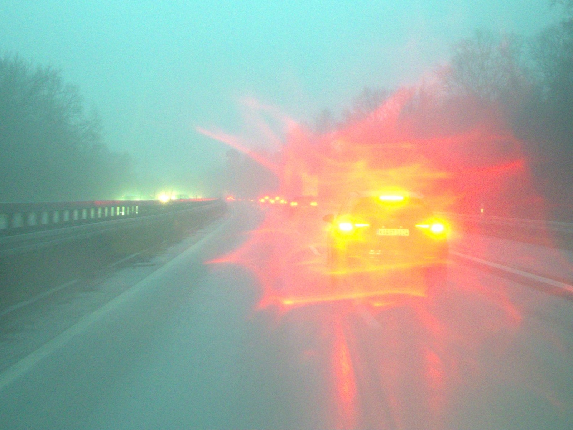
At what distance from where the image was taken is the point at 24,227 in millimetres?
20938

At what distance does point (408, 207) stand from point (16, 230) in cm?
706

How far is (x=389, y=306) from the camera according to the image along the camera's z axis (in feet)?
59.0

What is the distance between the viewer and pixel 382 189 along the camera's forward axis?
59.4 feet

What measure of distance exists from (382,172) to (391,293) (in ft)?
5.82

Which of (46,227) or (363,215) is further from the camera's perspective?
(46,227)

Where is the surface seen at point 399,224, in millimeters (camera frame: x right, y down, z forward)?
(1652, 134, 17992)

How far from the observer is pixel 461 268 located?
17926 mm

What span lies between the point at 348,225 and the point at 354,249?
0.37 m

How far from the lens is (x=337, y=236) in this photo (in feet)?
59.1

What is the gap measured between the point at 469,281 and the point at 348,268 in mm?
1782

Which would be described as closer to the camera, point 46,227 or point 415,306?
point 415,306

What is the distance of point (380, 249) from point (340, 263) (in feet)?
2.10

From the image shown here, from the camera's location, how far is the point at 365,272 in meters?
18.0

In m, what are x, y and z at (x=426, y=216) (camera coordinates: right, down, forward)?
(2.05, 0.02, 17.96)

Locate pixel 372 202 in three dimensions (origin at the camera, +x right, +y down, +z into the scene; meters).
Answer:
(1.27, -0.18, 18.05)

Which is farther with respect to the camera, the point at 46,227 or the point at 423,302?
the point at 46,227

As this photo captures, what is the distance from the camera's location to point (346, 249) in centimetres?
1794

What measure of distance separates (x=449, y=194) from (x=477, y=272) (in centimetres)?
122

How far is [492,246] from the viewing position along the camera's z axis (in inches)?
702

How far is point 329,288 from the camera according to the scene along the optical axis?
1808 centimetres
